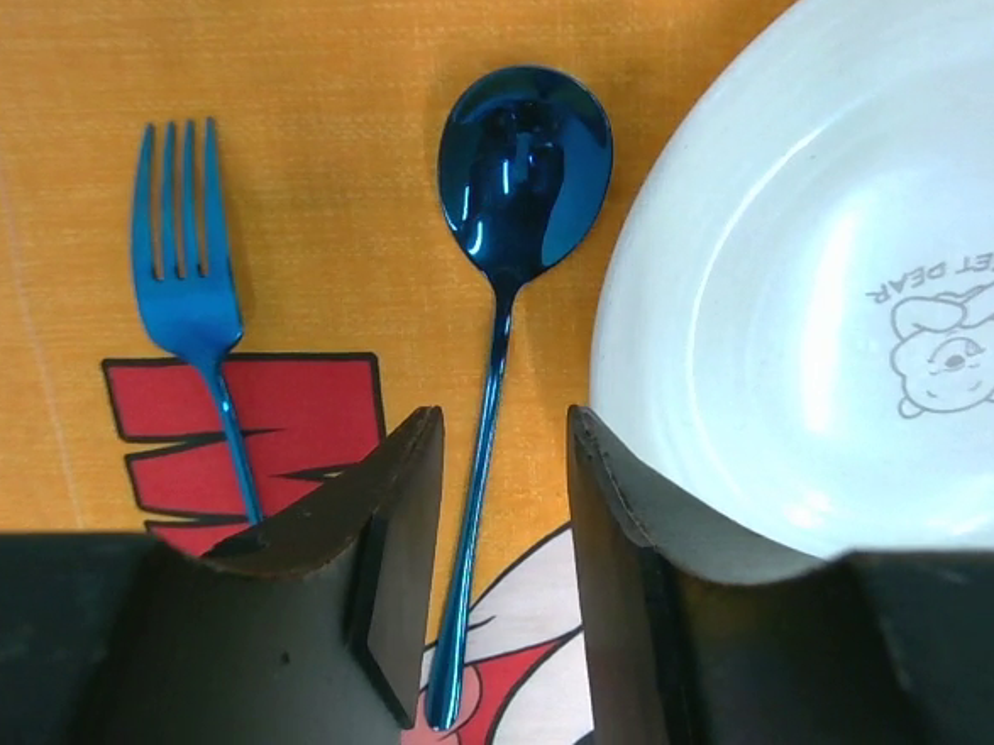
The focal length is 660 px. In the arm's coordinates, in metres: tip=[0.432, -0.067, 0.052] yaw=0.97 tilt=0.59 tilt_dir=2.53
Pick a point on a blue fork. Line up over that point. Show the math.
Blue fork: pixel (187, 297)
Going straight down, the gripper lands at: (503, 381)
Error right in the picture ≈ -0.076 m
Error up in the picture ≈ 0.026 m
Picture right, in the arm's axes = (cos(yaw), sin(yaw)) = (cos(0.97), sin(0.97)) = (0.565, 0.825)
Picture up, in the arm's axes = (-sin(yaw), cos(yaw)) = (-0.825, 0.565)
Move = error right × picture right + error up × picture up = -0.076 × (0.565, 0.825) + 0.026 × (-0.825, 0.565) = (-0.064, -0.048) m
Target = tip + move = (0.432, -0.067) + (-0.064, -0.048) = (0.368, -0.115) m
Length of the move = √((-0.064)² + (-0.048)²) = 0.080 m
Already lined up (within 0.02 m)? 0.080 ≥ 0.02, so no
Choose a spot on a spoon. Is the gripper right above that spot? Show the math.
Spoon: pixel (525, 160)
Going straight down, the gripper lands at: (503, 381)
Error right in the picture ≈ 0.005 m
Error up in the picture ≈ 0.058 m
Picture right, in the arm's axes = (cos(yaw), sin(yaw)) = (cos(0.97), sin(0.97)) = (0.565, 0.825)
Picture up, in the arm's axes = (-sin(yaw), cos(yaw)) = (-0.825, 0.565)
Move = error right × picture right + error up × picture up = 0.005 × (0.565, 0.825) + 0.058 × (-0.825, 0.565) = (-0.045, 0.037) m
Target = tip + move = (0.432, -0.067) + (-0.045, 0.037) = (0.387, -0.030) m
Length of the move = √((-0.045)² + 0.037²) = 0.058 m
Lined up (within 0.02 m)? 0.058 ≥ 0.02, so no
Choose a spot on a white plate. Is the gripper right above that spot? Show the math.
White plate: pixel (815, 312)
Going straight down, the gripper lands at: (503, 381)
Error right in the picture ≈ 0.080 m
Error up in the picture ≈ 0.020 m
Picture right, in the arm's axes = (cos(yaw), sin(yaw)) = (cos(0.97), sin(0.97)) = (0.565, 0.825)
Picture up, in the arm's axes = (-sin(yaw), cos(yaw)) = (-0.825, 0.565)
Move = error right × picture right + error up × picture up = 0.080 × (0.565, 0.825) + 0.020 × (-0.825, 0.565) = (0.029, 0.077) m
Target = tip + move = (0.432, -0.067) + (0.029, 0.077) = (0.461, 0.010) m
Length of the move = √(0.029² + 0.077²) = 0.082 m
Lined up (within 0.02 m)? 0.082 ≥ 0.02, so no
